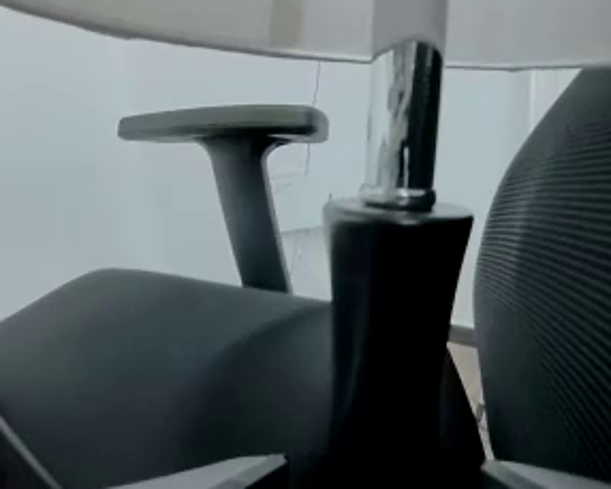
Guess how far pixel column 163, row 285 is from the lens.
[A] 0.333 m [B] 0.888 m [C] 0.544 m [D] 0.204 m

[A] 0.333 m

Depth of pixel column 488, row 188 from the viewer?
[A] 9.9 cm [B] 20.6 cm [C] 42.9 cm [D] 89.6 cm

[D] 89.6 cm

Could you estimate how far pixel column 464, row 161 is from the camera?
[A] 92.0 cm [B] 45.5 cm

[A] 92.0 cm

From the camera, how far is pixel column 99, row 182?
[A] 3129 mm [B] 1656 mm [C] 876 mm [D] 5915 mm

[C] 876 mm

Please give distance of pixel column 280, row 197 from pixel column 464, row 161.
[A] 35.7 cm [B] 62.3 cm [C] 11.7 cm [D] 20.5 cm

[B] 62.3 cm

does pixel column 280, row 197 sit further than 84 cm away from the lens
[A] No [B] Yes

[B] Yes

